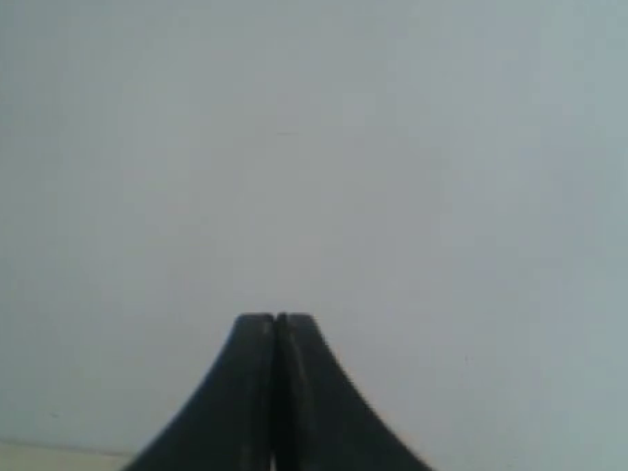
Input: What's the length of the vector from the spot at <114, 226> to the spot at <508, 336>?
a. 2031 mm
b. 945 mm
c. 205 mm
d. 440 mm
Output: d. 440 mm
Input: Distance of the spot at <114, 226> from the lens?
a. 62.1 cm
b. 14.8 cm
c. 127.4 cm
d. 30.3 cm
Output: a. 62.1 cm
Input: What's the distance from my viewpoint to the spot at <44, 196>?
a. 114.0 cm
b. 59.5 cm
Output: b. 59.5 cm
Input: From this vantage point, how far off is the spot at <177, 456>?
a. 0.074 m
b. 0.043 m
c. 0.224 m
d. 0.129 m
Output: a. 0.074 m
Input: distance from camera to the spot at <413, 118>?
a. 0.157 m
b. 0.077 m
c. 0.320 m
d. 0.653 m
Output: d. 0.653 m
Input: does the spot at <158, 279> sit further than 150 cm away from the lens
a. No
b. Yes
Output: a. No
